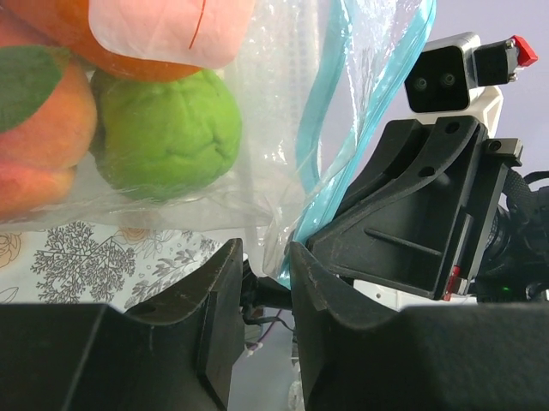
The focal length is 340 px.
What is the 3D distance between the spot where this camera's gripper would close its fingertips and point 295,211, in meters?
0.022

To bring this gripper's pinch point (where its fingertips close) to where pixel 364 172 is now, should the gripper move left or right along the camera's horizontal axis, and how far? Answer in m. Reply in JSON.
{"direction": "right", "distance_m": 0.058}

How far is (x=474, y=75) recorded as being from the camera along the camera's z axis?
8.02 inches

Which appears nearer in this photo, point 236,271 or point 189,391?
point 189,391

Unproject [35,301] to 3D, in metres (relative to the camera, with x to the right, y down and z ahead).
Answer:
(-0.133, 0.054, 0.191)

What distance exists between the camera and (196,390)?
0.068 m

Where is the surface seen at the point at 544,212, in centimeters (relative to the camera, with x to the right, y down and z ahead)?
(17.5, 0.3, 21.0)

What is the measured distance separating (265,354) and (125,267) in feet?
1.342

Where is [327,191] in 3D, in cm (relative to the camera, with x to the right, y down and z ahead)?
(2.6, -0.8, 15.0)

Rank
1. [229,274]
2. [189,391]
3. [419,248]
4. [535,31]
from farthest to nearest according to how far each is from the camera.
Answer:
[535,31]
[419,248]
[229,274]
[189,391]

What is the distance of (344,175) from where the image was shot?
0.496 ft

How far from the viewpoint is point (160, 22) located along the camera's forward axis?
0.277ft

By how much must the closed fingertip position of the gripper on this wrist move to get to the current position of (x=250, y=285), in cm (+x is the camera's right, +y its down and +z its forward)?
(-2.4, 9.6, 34.8)

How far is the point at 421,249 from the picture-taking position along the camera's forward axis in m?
0.172

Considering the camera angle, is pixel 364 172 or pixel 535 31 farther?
pixel 535 31

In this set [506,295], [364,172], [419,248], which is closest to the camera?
[419,248]

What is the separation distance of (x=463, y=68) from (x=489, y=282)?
6.72 inches

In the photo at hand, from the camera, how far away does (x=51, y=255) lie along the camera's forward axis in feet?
0.653

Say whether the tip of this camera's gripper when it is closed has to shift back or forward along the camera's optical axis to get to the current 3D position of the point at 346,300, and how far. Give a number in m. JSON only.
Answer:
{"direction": "back", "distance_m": 0.067}

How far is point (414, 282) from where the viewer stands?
0.178 metres

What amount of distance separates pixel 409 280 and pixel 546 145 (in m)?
0.701

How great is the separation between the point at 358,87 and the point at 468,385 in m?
0.132

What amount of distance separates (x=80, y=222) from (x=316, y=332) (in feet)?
0.647

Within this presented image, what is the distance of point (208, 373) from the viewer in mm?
69

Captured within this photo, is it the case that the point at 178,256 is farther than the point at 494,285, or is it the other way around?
the point at 178,256

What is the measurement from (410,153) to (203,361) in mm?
177

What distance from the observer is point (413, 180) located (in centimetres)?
16.9
